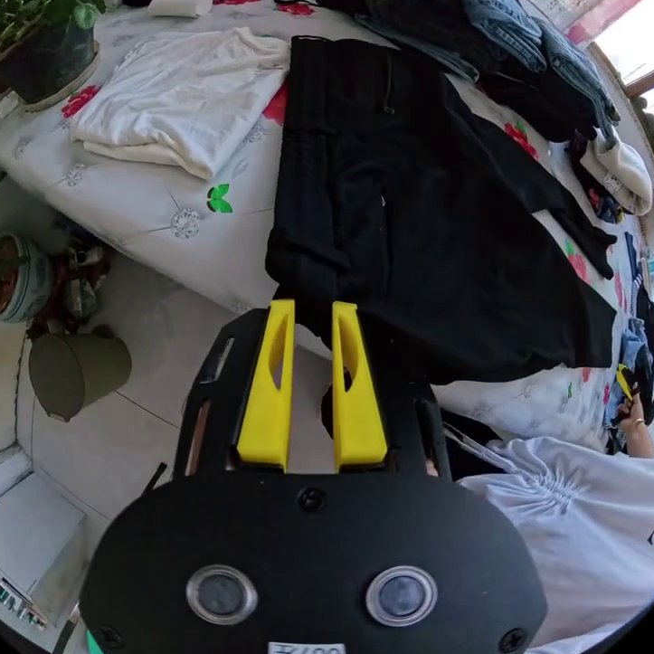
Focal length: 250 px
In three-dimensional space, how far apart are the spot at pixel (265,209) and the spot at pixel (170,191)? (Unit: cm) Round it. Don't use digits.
Eleven centimetres.
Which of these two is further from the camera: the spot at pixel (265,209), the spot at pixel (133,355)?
The spot at pixel (133,355).
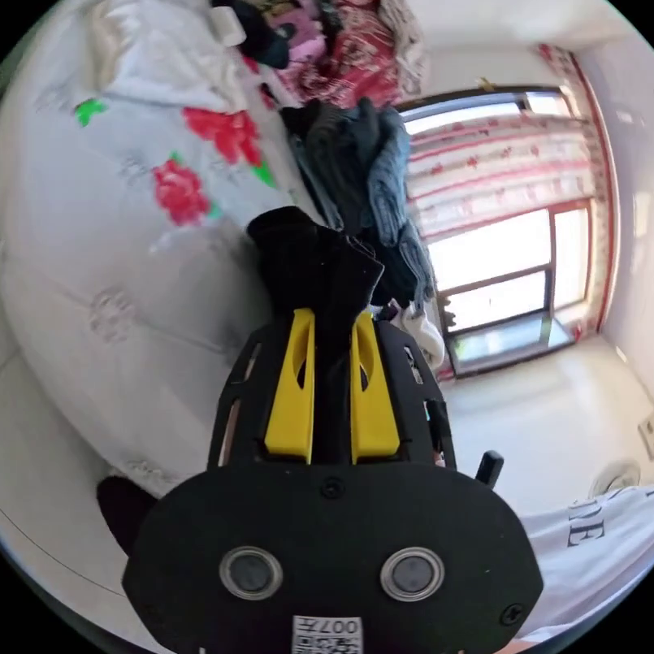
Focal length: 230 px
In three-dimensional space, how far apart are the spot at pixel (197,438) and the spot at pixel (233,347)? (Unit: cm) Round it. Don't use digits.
Nine centimetres.
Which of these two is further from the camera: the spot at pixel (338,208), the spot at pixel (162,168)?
The spot at pixel (338,208).
